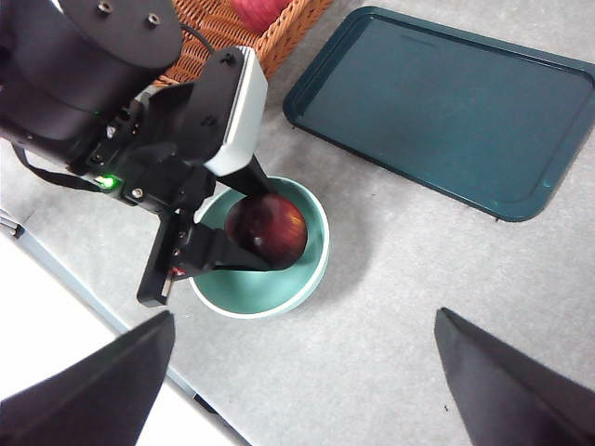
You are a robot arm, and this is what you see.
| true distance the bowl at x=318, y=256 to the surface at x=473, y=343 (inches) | 9.3 |
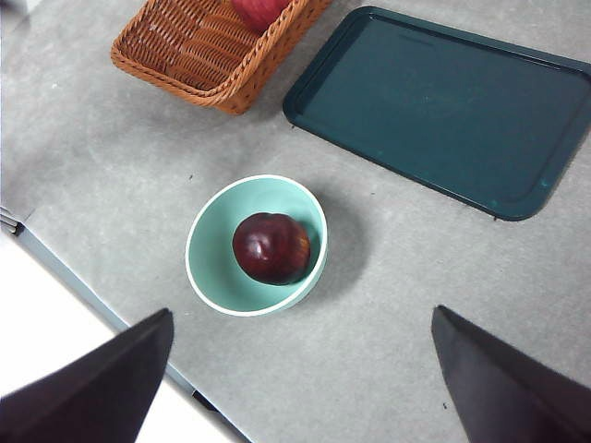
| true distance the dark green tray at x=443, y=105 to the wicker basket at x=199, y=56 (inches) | 11.7 |
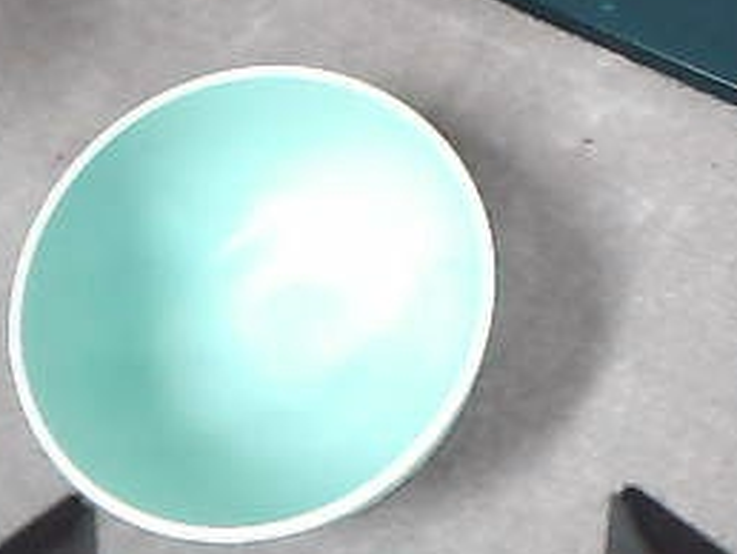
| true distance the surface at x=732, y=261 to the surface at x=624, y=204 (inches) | 1.3 |
